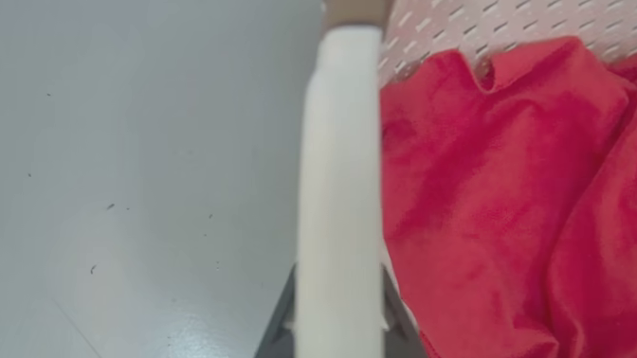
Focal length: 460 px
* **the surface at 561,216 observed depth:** 18 cm
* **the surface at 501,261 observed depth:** 17 cm
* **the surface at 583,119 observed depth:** 18 cm
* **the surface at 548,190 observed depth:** 18 cm
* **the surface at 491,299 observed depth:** 16 cm
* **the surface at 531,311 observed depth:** 17 cm
